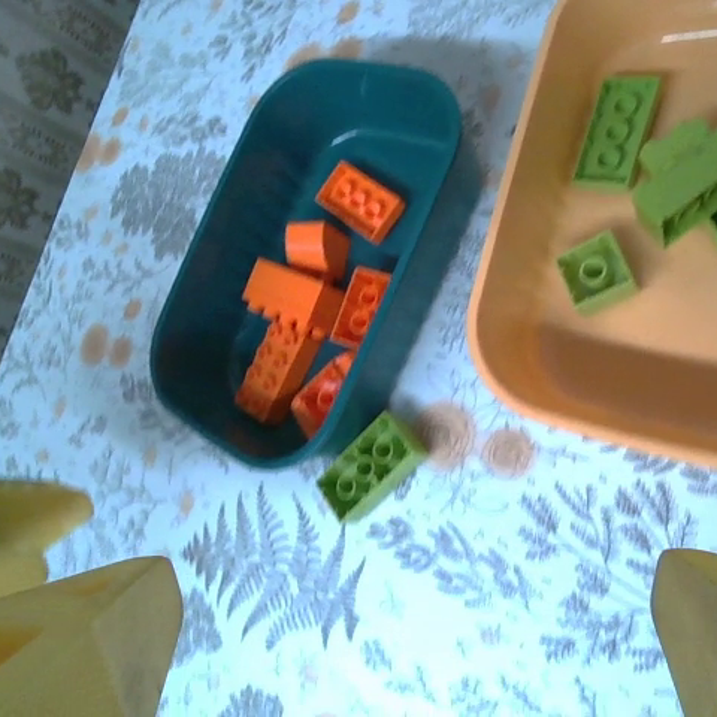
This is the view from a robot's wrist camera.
Getting the TCP in line with the teal bin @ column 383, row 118 takes 1.6 cm to the left and 5.2 cm up.
The separation between the fingertips and the small green brick @ column 595, row 272 measures 24.7 cm.
To grasp the long green brick @ column 675, row 200, the jaws have to slide right.
